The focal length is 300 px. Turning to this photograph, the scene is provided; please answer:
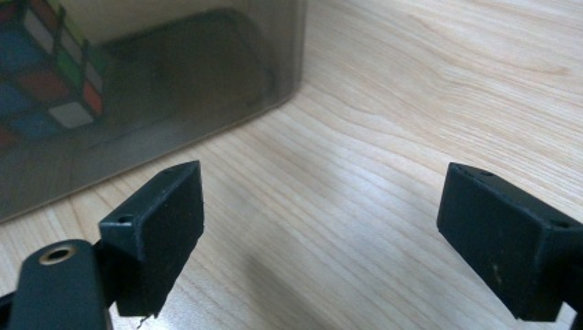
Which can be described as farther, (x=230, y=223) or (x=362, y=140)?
(x=362, y=140)

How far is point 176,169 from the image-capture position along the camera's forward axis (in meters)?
0.08

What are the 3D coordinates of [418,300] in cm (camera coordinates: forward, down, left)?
(10.8, 4.9, -4.6)

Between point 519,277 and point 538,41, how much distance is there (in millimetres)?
188

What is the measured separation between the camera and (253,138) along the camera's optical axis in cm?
15.6

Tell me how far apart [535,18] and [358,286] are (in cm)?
21.7

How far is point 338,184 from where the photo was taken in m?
0.14

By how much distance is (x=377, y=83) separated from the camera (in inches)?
6.83

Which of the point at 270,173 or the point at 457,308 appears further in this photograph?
the point at 270,173

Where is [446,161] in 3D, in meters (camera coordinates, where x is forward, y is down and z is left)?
(0.140, -0.001, -0.073)

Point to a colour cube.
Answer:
[47,76]

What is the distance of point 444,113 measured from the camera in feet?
0.52

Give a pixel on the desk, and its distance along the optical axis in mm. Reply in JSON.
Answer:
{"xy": [413, 103], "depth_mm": 162}

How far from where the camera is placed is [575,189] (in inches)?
5.06

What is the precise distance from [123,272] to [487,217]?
0.09m

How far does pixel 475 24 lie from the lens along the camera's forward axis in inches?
7.85

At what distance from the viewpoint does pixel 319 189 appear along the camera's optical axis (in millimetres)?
137

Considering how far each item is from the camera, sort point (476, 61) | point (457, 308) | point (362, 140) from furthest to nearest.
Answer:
point (476, 61), point (362, 140), point (457, 308)

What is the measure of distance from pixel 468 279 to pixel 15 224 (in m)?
0.20
